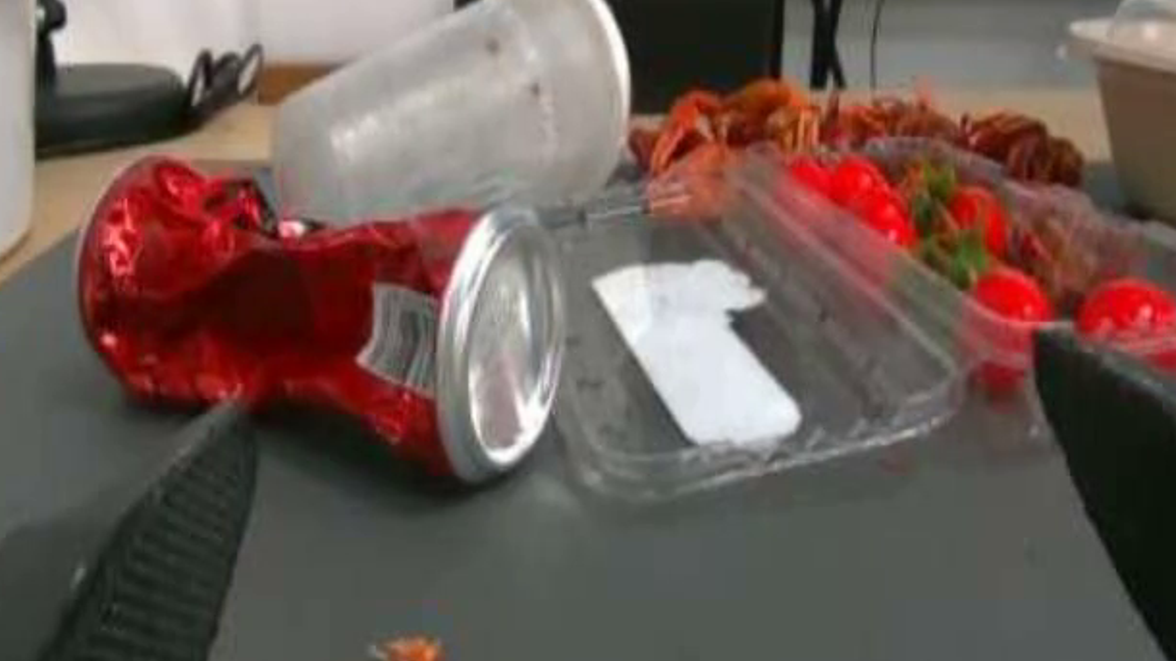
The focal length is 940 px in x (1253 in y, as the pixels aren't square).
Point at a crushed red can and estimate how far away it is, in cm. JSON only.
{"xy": [417, 328], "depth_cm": 23.3}
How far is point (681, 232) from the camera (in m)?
0.39
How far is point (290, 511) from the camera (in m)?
0.23
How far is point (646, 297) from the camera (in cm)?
34.4
